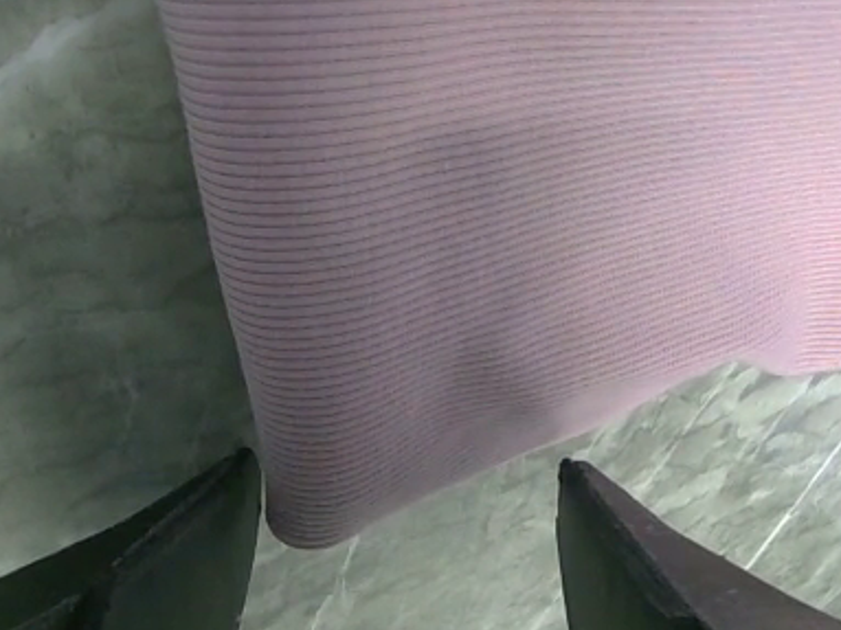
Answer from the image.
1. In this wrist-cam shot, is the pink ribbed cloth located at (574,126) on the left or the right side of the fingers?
right
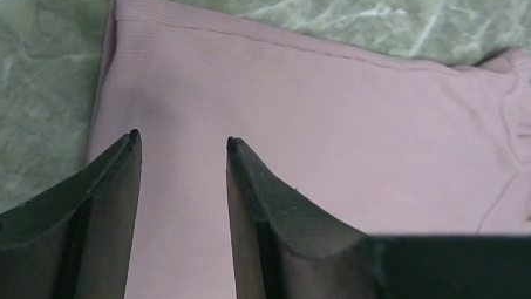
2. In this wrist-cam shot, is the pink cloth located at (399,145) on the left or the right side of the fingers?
right
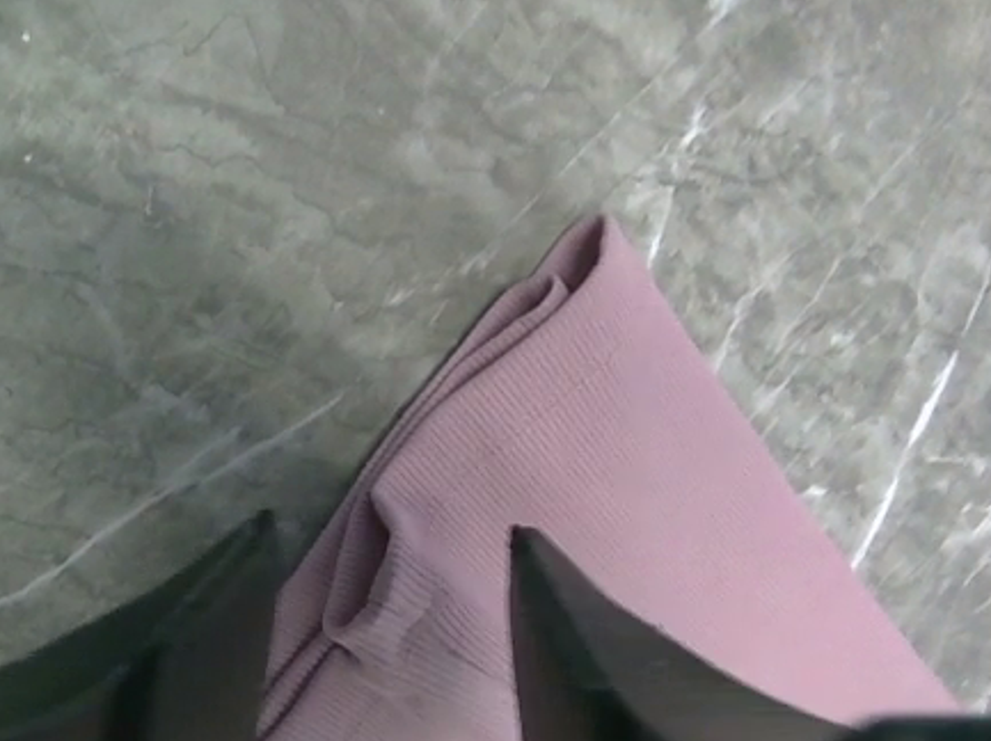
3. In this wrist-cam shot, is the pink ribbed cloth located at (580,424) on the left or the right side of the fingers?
right
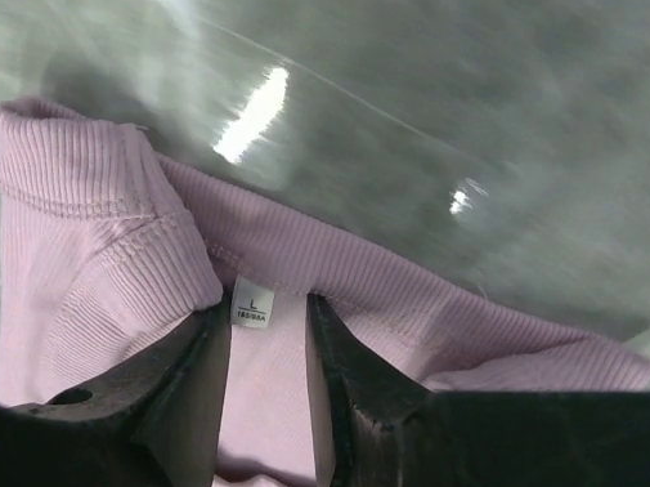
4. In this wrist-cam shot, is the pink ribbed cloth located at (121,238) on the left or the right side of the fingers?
left
